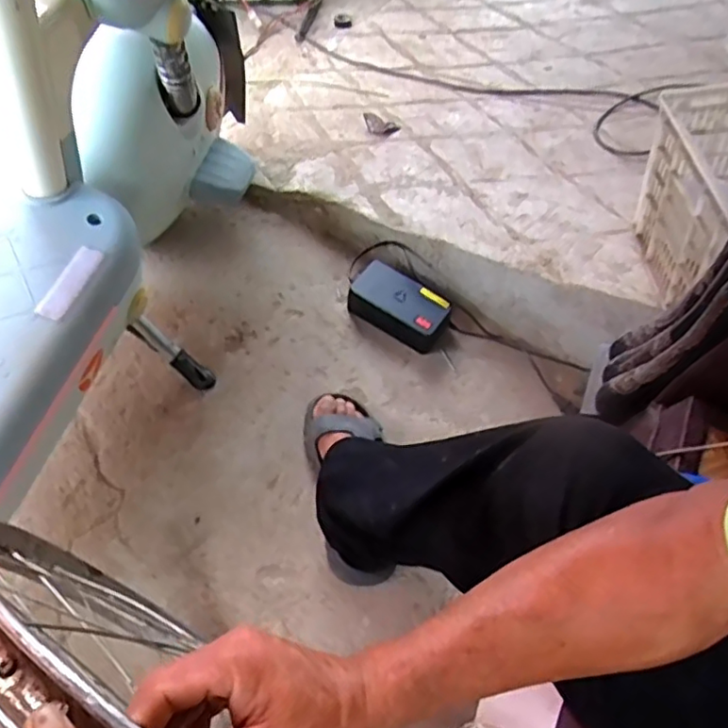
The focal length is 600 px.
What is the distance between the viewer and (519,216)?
3.371 ft

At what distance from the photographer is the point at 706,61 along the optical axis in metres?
1.285

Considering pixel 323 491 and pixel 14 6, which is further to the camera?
pixel 323 491

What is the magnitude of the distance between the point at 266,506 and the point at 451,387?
1.161 ft

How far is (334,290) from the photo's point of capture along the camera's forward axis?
3.486 feet

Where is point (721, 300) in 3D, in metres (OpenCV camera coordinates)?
(0.334, -0.059, 0.564)

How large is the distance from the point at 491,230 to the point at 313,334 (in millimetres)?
348

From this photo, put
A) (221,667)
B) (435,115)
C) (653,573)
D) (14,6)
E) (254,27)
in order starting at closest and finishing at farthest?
(221,667) < (653,573) < (14,6) < (435,115) < (254,27)

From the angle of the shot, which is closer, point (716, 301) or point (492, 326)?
point (716, 301)

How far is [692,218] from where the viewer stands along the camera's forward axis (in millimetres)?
768

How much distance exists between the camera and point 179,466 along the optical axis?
867 millimetres

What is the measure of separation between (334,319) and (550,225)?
0.393 metres

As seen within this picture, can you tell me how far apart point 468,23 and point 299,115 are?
527 millimetres

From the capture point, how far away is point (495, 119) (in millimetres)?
1207

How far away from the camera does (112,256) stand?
0.708 metres

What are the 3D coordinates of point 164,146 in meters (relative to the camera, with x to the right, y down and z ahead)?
(-0.284, -0.310, 0.860)

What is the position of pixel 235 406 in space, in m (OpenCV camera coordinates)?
(-0.198, 0.066, 0.926)

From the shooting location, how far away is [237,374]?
0.959m

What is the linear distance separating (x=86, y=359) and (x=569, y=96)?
106.8 centimetres

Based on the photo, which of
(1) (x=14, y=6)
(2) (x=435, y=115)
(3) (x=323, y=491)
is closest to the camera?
(1) (x=14, y=6)

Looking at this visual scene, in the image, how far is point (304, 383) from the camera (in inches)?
37.93

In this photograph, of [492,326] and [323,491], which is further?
[492,326]

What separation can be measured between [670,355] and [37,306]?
2.243 ft
